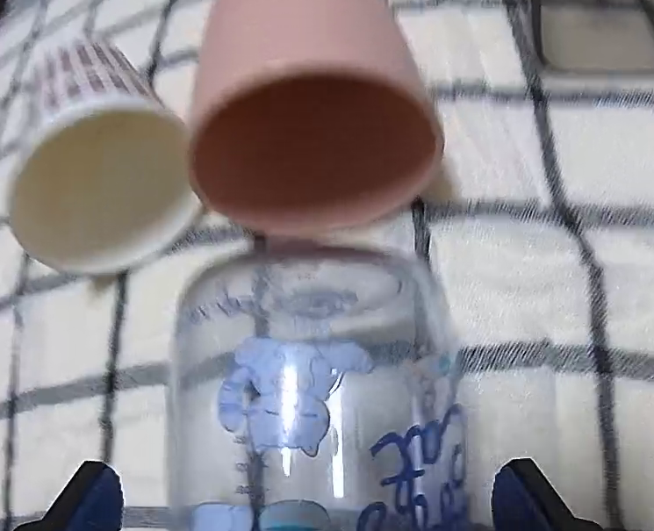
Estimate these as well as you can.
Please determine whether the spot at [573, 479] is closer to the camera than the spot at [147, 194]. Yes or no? Yes
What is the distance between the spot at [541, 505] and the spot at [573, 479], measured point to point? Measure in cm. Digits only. 5.0
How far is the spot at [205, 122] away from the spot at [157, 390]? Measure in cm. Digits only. 9.4
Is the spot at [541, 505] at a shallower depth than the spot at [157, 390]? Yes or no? Yes
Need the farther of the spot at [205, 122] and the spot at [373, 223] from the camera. spot at [373, 223]
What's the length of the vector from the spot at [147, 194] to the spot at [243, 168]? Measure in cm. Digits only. 4.7
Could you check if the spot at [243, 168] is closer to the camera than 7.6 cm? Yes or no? No
